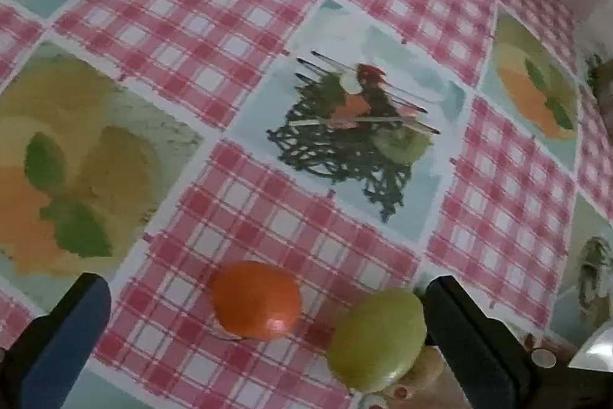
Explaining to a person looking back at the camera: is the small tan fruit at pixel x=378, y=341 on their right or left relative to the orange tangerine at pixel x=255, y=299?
left
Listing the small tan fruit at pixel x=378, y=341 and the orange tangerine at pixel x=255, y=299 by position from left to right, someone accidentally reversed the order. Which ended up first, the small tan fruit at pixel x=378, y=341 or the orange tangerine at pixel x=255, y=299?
the small tan fruit
